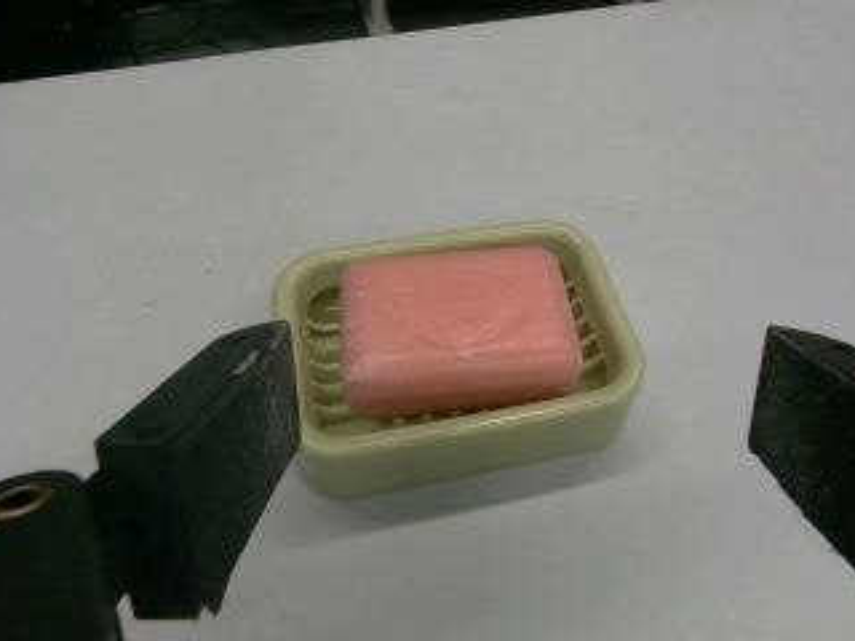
**Question:** Any idea how far the pink soap located at column 458, row 319 is from the pale green plastic soap dish located at column 367, row 458?
a: 3.4 inches b: 2.0 inches
**Answer:** b: 2.0 inches

**Question:** Whats the length of the pink soap located at column 458, row 319
a: 5.9 inches b: 2.9 inches
**Answer:** b: 2.9 inches

**Question:** Could you tell me the width of the pink soap located at column 458, row 319?
a: 2.9 inches b: 4.3 inches c: 1.4 inches d: 2.0 inches
**Answer:** d: 2.0 inches

